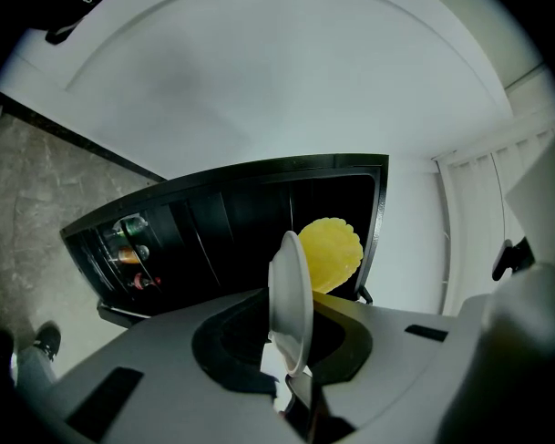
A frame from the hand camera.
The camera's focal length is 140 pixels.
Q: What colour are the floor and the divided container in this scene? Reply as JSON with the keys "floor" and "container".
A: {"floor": "grey", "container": "black"}
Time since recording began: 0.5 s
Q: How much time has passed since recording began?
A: 0.5 s
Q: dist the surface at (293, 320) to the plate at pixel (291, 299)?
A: roughly 14 mm
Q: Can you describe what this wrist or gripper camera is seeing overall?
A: The view is a wide, fisheye-like look down at a black rack or bin with divided sections, set among large white surfaces. A yellow item with a scalloped edge and a pale, round dish-like item appear near the middle, and some small colourful items sit in a section on the left. Part of a person's shoe shows at the lower left, on a grey floor.
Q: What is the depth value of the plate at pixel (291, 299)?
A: Somewhere near 80 mm.
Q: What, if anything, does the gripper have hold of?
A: It appears to be holding a pale, round dish seen nearly edge-on.
